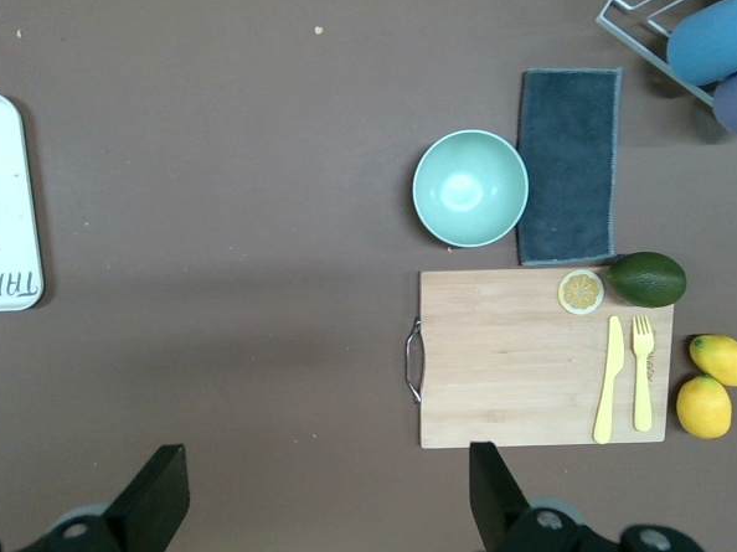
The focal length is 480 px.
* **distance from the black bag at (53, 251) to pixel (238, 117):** no black bag visible
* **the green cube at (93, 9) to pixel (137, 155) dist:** not visible
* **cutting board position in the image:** (539, 355)
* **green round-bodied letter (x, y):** not visible
